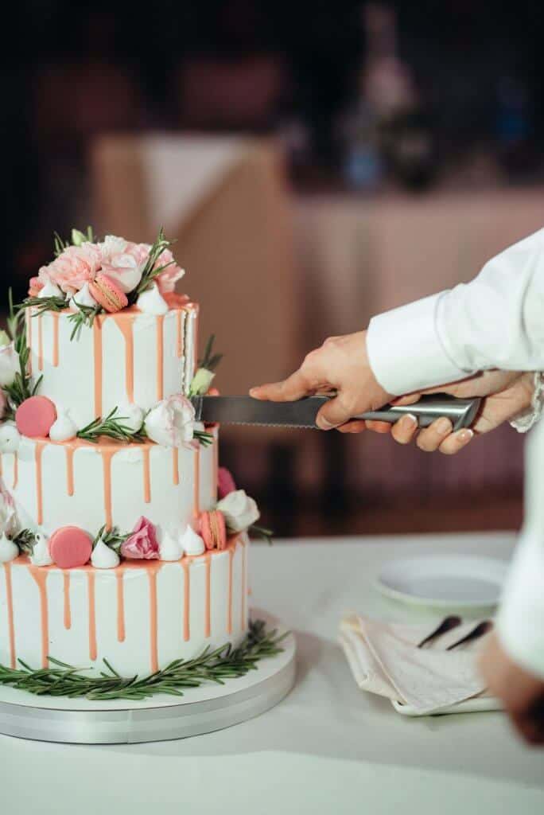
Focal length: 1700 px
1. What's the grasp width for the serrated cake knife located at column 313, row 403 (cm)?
Around 3.3 centimeters
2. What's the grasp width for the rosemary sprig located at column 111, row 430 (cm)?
Around 3.1 centimeters
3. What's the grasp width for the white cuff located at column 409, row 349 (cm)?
Around 7.3 centimeters
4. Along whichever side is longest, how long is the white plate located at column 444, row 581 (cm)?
Around 15.6 centimeters
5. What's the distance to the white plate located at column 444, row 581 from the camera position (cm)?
Around 210.6 centimeters
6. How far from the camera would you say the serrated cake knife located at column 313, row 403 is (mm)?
Around 1779 millimeters
